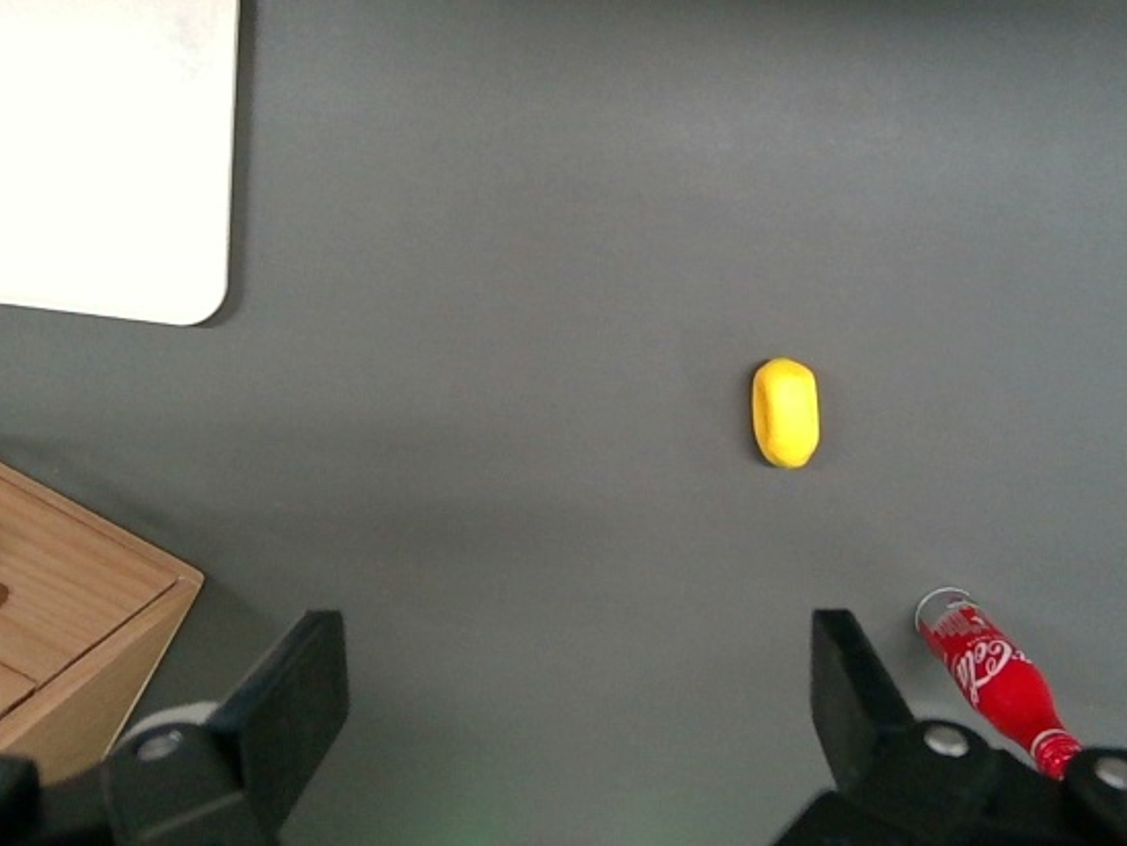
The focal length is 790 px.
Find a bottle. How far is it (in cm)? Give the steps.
Pixel: (990, 680)
Opposite edges: (971, 707), (1025, 656)
Size in pixels = sqrt((1025 - 971)^2 + (707 - 656)^2) = 74 px
Real size ≈ 5.1 cm
Depth = focal length * real size / size in pixels = 790 * 5.1 / 74 = 54.4 cm
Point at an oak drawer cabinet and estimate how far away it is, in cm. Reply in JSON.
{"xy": [37, 610], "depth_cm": 50.4}
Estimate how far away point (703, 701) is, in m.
0.652
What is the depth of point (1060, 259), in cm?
59.6
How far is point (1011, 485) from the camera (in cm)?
62.6
